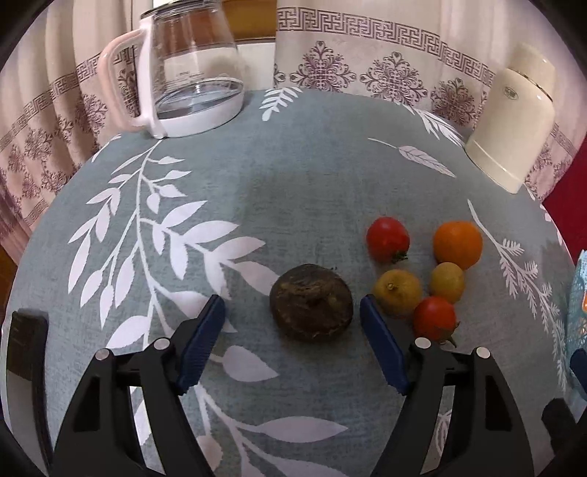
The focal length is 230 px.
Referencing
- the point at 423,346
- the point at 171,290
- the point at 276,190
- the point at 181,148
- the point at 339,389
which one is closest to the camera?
the point at 423,346

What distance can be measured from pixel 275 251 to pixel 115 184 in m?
0.186

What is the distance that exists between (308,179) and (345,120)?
0.142 meters

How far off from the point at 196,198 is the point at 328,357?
0.147 metres

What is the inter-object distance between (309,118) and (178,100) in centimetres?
18.0

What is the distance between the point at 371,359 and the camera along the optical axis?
103 mm

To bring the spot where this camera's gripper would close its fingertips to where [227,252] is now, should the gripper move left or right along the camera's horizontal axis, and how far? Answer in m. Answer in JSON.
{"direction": "left", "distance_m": 0.040}

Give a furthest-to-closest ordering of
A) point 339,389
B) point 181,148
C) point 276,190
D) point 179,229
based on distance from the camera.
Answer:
1. point 181,148
2. point 276,190
3. point 179,229
4. point 339,389

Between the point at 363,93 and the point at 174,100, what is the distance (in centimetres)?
36.3

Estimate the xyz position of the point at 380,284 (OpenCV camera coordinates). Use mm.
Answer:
(48, 24, 115)

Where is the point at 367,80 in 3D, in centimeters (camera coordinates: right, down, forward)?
(15.5, -32.8, 35.8)

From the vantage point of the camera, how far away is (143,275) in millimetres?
125

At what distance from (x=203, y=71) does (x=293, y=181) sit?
0.421 metres

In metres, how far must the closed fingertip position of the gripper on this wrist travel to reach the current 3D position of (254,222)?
0.059

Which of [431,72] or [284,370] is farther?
[431,72]

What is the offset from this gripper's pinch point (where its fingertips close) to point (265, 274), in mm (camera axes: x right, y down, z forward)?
(-15, -15, 2)

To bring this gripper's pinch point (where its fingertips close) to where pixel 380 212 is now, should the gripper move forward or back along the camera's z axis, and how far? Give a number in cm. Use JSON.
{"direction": "forward", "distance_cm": 3.4}

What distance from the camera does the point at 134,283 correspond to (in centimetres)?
12.1

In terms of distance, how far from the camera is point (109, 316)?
10.4 centimetres

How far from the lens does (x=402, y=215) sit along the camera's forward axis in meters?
0.164

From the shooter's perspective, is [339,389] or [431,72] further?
[431,72]

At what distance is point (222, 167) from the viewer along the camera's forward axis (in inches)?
7.53

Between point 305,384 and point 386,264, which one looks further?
point 386,264

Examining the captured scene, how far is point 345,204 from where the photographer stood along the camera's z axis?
16.7 centimetres

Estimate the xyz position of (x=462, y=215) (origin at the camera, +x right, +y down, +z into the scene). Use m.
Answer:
(0.163, -0.023, 0.168)

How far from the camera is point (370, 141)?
23.1 cm

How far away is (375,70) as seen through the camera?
340 millimetres
